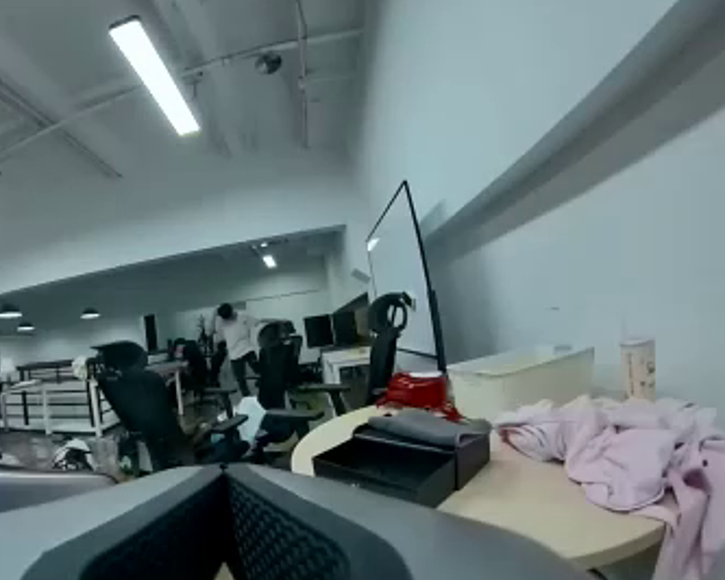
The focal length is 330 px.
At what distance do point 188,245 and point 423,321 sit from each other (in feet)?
9.36

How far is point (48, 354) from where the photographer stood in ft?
11.89

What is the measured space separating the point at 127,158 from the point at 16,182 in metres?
1.69

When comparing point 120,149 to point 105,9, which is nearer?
point 105,9

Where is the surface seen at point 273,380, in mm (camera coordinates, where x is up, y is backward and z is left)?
(-608, -2089, 568)

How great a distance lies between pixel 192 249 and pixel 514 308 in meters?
3.23

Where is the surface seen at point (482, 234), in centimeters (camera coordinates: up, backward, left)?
(27.4, -172.8, -60.9)

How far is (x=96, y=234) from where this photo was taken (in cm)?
315.3

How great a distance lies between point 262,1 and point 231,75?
2.400ft

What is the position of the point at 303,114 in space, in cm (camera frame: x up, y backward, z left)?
(171.9, -300.8, 48.0)

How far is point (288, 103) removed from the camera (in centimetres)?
298.6

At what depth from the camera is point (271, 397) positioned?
2.06 metres

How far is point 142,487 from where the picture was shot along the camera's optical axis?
0.07 meters

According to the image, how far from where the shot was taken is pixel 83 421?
307.6cm

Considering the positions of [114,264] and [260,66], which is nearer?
[260,66]

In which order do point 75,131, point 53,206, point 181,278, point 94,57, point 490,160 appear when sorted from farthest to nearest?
point 181,278, point 53,206, point 75,131, point 94,57, point 490,160

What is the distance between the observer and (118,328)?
4116 millimetres

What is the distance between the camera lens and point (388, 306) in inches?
58.05

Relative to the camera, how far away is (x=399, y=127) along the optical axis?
6.878ft

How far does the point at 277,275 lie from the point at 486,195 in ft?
13.02

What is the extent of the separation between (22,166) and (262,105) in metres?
3.04

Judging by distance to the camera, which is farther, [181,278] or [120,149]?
[181,278]

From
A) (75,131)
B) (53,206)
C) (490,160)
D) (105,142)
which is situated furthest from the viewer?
(53,206)
